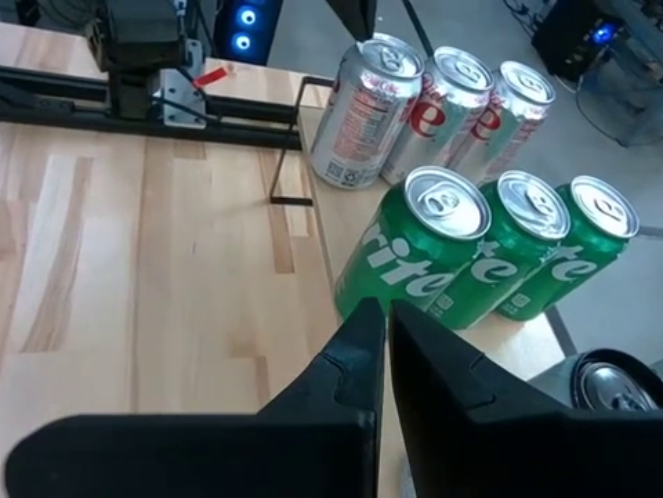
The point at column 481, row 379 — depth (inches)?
2.6 inches
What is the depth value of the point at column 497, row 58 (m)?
2.881 meters
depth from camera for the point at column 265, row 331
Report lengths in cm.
46.7 centimeters
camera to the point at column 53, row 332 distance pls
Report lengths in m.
0.408 meters
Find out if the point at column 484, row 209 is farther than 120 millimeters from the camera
Yep
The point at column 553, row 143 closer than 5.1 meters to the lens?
Yep
